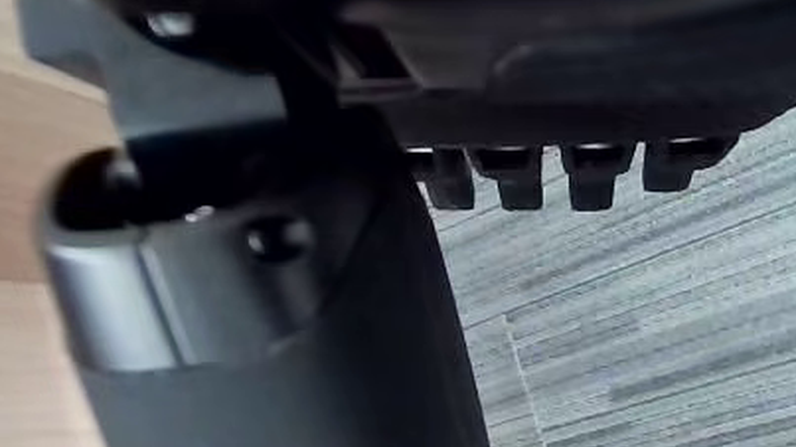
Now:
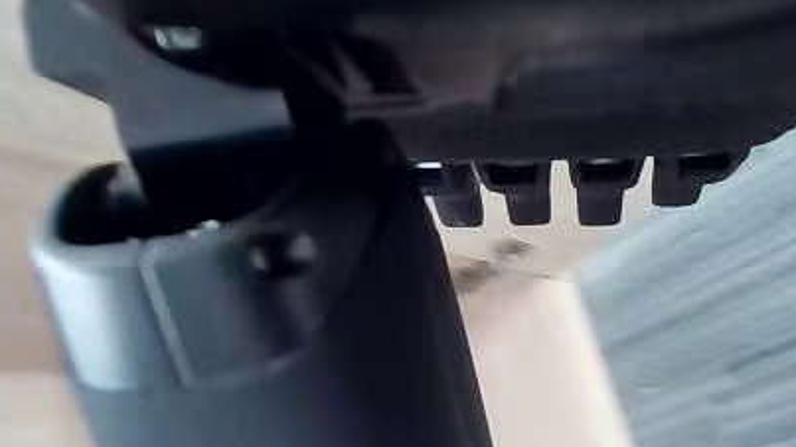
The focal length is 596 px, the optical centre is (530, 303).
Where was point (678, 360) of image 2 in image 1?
[475, 275]
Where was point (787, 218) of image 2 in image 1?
hidden
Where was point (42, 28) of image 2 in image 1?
on the gripper
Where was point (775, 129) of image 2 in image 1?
on the gripper
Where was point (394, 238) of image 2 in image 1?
on the gripper
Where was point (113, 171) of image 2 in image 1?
on the gripper
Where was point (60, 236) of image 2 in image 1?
on the gripper
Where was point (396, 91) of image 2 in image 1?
on the gripper
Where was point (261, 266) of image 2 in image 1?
on the gripper
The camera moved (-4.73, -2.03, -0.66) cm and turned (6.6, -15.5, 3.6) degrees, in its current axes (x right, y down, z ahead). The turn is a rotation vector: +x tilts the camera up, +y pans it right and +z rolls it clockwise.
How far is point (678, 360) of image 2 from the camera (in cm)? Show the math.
Same point in image 1: (475, 275)
Lens distortion: small
With the camera's turn undone = (475, 275) rotated by (-6.6, 15.5, -3.6) degrees = (638, 343)
Parallax in x = 638 - 678 = -40 px
Pixels from centre = 638 - 530 = 108 px
Depth = (focal length * move right - pixels from centre * move ahead) / parallax = (596 * (-4.73) - 108 * (-0.66)) / (-40) = (-2819.08 - (-71.28)) / (-40) = -2747.8 / (-40) = 68.7 cm
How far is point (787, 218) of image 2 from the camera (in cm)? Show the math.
Same point in image 1: hidden, so can't triangulate
Estimated depth: about 63.6 cm
